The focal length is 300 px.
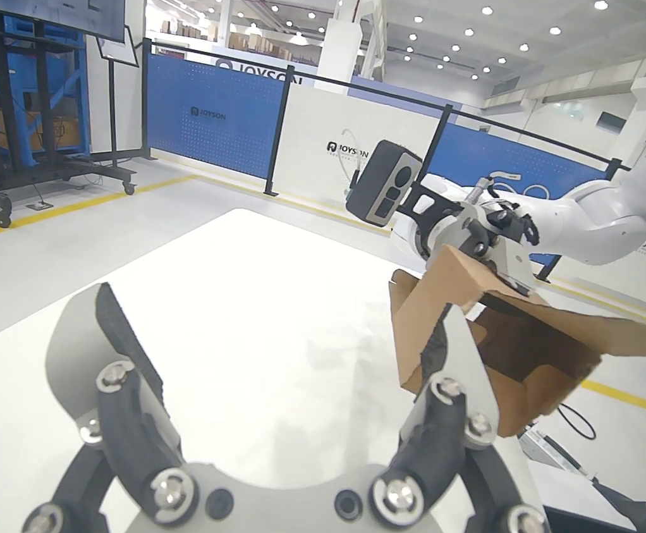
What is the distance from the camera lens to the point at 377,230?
10.742 feet

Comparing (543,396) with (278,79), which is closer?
(543,396)

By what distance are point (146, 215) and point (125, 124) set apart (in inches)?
65.30

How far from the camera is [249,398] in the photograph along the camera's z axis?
30.6 cm

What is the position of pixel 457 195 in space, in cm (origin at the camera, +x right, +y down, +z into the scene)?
(15.3, -8.0, 36.6)

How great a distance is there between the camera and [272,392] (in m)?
0.32

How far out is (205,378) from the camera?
0.31 meters

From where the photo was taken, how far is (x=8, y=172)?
163.6 cm

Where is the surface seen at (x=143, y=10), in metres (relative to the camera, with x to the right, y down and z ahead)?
(-1.657, -2.403, 2.672)

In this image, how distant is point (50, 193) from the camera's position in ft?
6.28

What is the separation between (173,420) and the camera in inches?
10.03

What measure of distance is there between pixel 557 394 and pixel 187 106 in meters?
3.75

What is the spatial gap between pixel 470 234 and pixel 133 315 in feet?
1.24

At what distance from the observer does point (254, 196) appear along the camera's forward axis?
319.2cm

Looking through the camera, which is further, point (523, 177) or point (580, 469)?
point (523, 177)

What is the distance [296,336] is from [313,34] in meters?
5.93

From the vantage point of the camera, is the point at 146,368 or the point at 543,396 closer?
the point at 146,368
